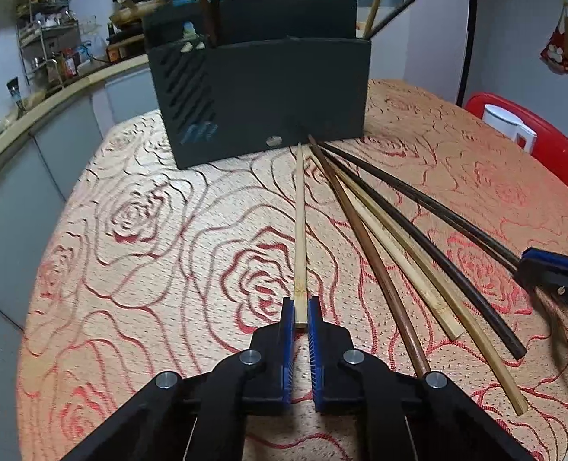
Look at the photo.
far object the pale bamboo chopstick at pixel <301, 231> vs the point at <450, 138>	point at <450, 138>
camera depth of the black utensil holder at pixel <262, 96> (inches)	8.8
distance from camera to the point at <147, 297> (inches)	5.8
